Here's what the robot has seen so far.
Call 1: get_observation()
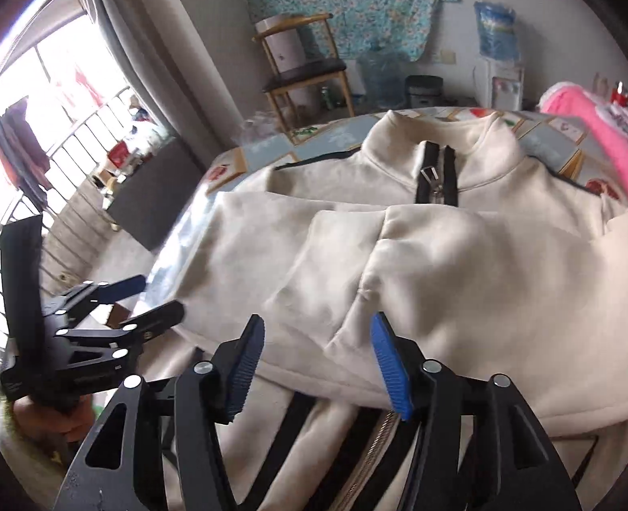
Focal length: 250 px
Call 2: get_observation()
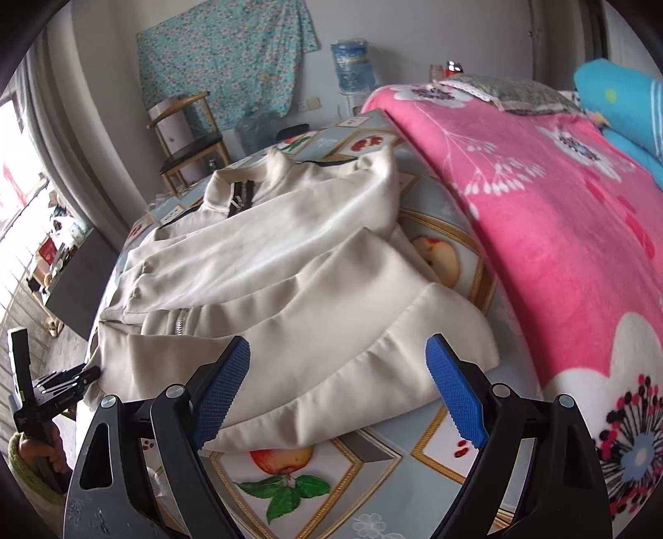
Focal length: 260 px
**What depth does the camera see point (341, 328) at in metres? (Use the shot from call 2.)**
0.191 m

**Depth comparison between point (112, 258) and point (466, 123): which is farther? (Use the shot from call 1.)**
point (112, 258)

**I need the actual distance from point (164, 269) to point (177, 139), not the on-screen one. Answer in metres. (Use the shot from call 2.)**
1.613 m

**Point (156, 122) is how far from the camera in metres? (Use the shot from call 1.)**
1.052 m

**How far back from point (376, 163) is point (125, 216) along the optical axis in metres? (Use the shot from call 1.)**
0.803 m

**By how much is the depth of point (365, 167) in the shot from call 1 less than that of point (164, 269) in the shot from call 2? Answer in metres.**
0.047 m

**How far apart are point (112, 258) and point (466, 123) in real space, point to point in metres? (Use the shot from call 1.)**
2.044 m

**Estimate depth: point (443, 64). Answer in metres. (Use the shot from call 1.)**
1.048 m

